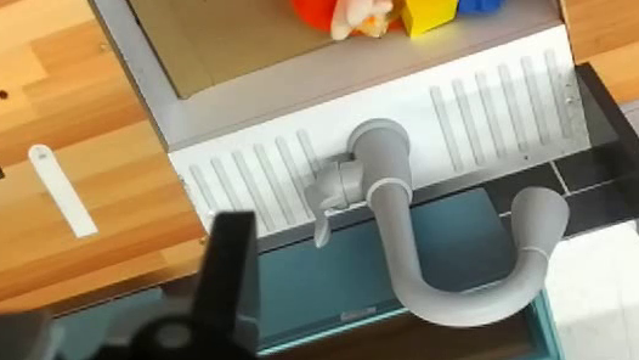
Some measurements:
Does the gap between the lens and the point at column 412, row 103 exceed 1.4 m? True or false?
false
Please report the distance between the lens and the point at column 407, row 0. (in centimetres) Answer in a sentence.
The point at column 407, row 0 appears at a camera distance of 72.0 cm.
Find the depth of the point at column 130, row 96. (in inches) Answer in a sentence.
The distance from the camera to the point at column 130, row 96 is 27.7 in.
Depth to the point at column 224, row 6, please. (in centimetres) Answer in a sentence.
The estimated depth of the point at column 224, row 6 from the camera is 74.4 cm.
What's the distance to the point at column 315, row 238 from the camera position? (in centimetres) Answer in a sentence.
The point at column 315, row 238 lies at roughly 74.7 cm from the camera.
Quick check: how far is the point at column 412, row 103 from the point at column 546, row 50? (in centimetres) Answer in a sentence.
Going straight from the point at column 412, row 103 to the point at column 546, row 50 covers 11.3 cm.
